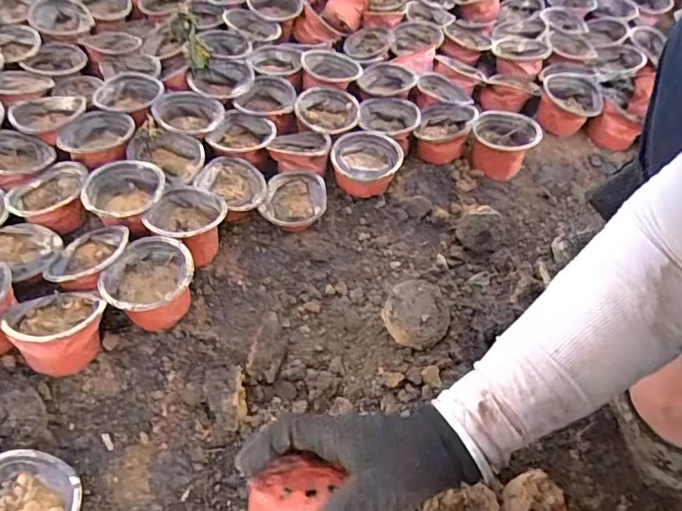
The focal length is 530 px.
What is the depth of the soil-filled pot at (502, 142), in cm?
81.2
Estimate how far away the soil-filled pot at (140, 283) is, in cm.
60.1
